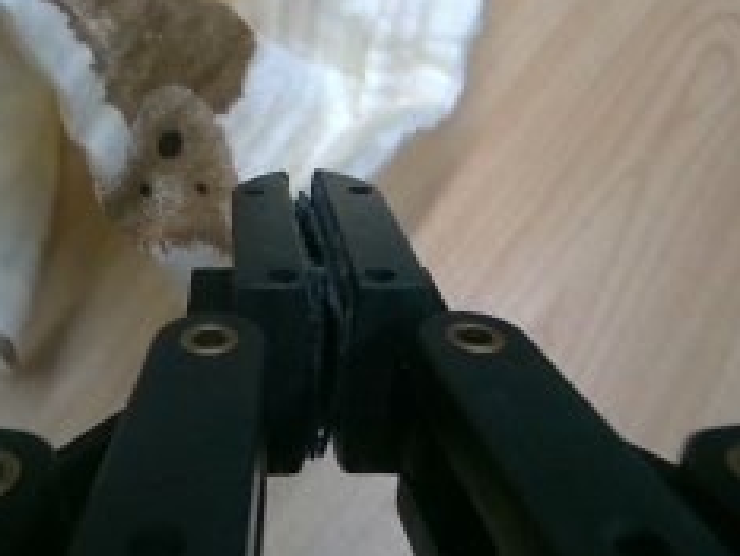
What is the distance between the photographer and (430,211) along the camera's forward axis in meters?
0.161

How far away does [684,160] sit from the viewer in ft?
0.621

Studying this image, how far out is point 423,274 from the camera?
87 mm

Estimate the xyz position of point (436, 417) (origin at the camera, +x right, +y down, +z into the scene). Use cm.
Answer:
(0.6, 1.4, 7.3)

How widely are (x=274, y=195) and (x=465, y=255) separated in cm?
6.7

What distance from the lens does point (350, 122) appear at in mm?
161

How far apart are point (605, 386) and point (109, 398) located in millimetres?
105

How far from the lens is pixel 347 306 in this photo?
8.6 centimetres

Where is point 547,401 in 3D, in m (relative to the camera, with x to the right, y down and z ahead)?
(0.016, 0.011, 0.069)

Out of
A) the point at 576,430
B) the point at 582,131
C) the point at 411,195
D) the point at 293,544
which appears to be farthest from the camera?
the point at 582,131

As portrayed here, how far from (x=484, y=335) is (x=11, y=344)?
3.54 inches

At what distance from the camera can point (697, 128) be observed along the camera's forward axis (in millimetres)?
194

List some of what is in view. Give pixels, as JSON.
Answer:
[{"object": "cloth", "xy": [103, 65]}]

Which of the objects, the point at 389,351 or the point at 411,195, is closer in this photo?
the point at 389,351

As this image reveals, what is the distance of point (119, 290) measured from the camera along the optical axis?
133 mm

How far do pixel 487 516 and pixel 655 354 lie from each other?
11.8cm

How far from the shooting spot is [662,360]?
6.60 inches

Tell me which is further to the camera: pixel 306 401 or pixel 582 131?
pixel 582 131
